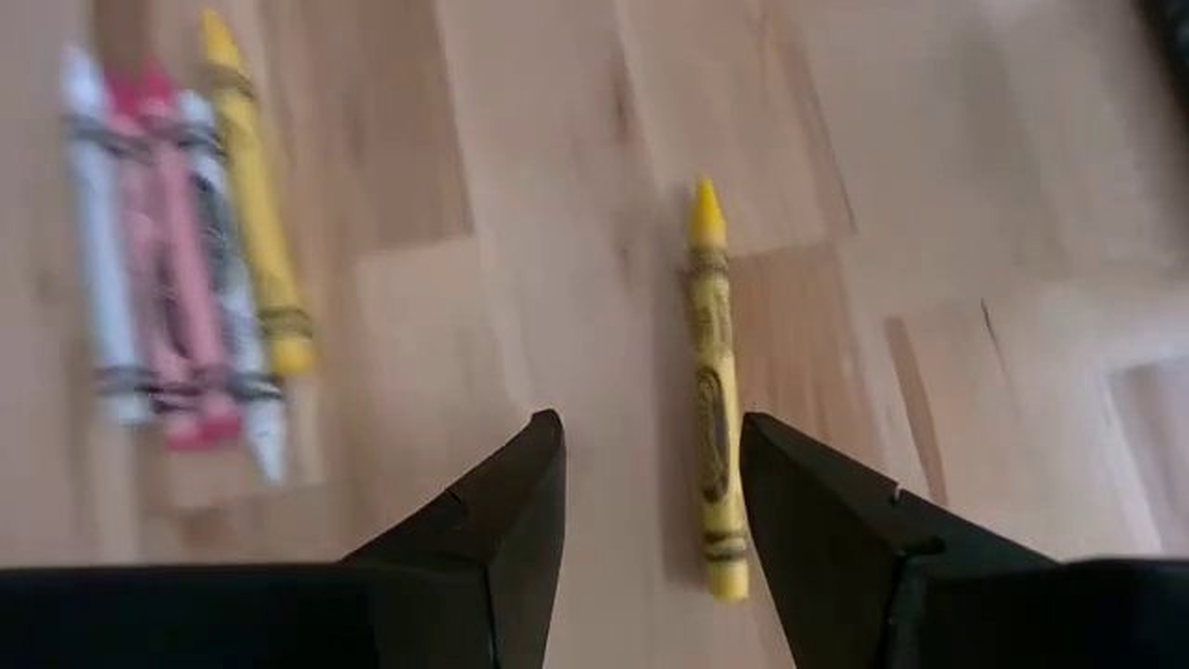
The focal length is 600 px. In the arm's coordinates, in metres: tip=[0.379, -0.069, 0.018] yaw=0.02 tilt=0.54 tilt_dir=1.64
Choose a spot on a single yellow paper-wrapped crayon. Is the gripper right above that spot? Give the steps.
Single yellow paper-wrapped crayon: pixel (710, 380)
Going straight down, the gripper lands at: (656, 438)
Error right in the image ~ 0.011 m
Error up in the image ~ 0.013 m
Image right, in the arm's axes = (cos(yaw), sin(yaw)) = (cos(0.02), sin(0.02)) = (1.000, 0.020)
Image up, in the arm's axes = (-sin(yaw), cos(yaw)) = (-0.020, 1.000)
Move = error right * image right + error up * image up = 0.011 * (1.000, 0.020) + 0.013 * (-0.020, 1.000) = (0.011, 0.013) m
Goal = tip + move = (0.379, -0.069) + (0.011, 0.013) = (0.390, -0.056) m
Distance to move = sqrt(0.011**2 + 0.013**2) = 0.017 m
Lined up (within 0.02 m)? 0.017 < 0.02, so yes
